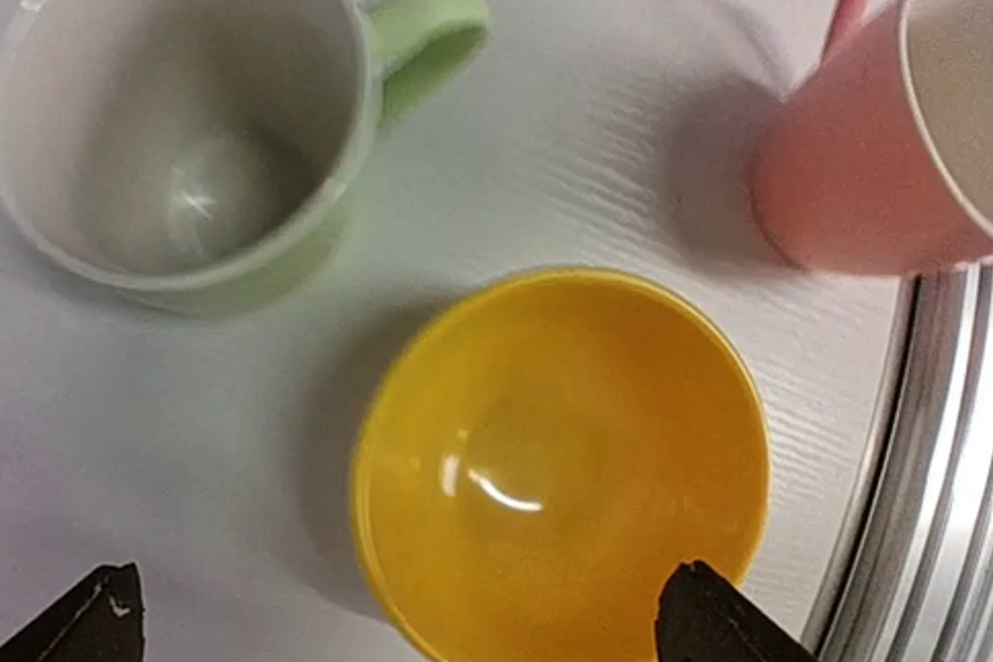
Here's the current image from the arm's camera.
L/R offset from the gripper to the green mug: 6.6 centimeters left
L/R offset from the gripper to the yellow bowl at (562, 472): 5.0 centimeters right
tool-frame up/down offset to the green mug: 3.9 centimeters up
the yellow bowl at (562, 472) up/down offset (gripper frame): 6.4 centimeters down
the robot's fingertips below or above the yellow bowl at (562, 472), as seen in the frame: below
